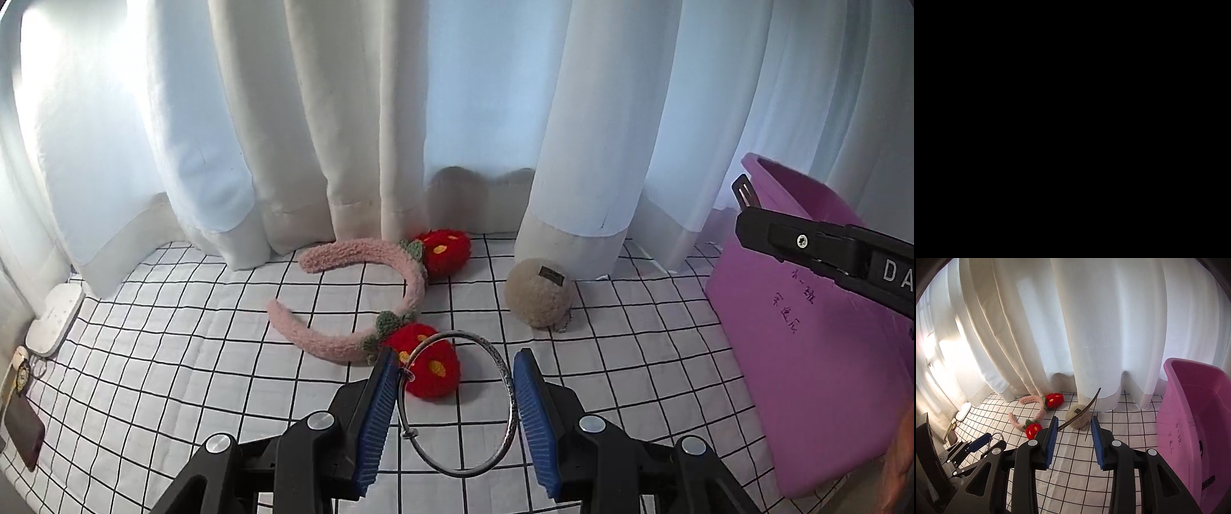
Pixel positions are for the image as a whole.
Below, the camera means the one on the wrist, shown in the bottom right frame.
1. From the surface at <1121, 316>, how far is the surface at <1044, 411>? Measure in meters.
~0.359 meters
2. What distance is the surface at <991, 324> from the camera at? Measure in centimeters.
About 25.6 centimeters from the camera.
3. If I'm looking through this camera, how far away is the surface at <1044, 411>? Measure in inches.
Close to 15.6 inches.
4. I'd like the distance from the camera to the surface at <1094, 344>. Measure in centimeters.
I'd say 22.4 centimeters.
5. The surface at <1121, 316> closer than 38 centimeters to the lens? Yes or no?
Yes.
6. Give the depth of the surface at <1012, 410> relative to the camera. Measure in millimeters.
That's 458 millimeters.
